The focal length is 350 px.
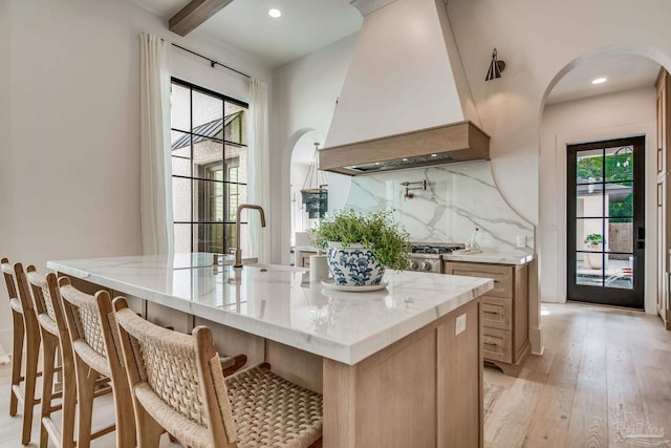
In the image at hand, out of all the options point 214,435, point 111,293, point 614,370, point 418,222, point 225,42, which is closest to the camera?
point 214,435

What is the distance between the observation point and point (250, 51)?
4.69m

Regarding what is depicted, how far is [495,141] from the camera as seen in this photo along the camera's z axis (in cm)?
316

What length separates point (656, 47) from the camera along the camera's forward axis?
2.53 metres

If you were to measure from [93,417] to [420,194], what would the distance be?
3.14m

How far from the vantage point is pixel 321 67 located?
4645mm

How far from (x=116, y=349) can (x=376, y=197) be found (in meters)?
3.24

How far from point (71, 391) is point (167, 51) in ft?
11.8

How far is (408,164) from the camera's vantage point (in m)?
3.51

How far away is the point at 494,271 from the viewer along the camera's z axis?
2.61 metres

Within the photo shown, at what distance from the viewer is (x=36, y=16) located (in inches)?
118

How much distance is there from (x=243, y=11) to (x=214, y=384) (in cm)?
411

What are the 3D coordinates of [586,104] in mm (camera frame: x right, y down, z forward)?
(3531, -1681, 4887)

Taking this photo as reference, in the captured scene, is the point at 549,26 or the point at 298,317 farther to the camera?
the point at 549,26

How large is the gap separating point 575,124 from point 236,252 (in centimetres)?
523

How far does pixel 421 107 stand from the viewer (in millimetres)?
3002

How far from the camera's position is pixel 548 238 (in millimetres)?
5113

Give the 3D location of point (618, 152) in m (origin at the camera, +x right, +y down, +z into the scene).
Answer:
(3.83, -0.97, 4.71)

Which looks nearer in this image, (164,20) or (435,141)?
(435,141)

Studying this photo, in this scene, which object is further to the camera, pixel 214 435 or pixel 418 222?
pixel 418 222

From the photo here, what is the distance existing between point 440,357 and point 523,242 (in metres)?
2.28

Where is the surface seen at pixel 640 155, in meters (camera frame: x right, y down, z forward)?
(4.01, -0.90, 4.57)

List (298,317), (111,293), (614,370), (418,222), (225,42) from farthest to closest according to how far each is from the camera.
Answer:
(225,42)
(418,222)
(614,370)
(111,293)
(298,317)
